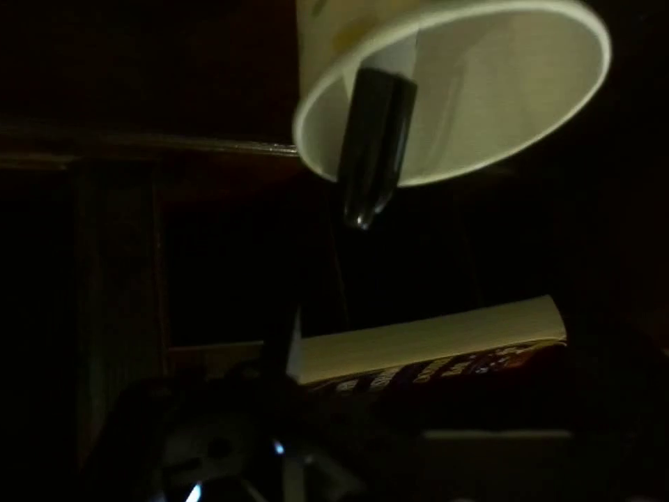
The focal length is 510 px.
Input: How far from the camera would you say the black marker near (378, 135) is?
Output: 6.0 inches or so.
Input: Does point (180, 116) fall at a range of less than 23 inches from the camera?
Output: Yes
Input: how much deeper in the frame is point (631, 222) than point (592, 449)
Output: 12.6 inches farther.
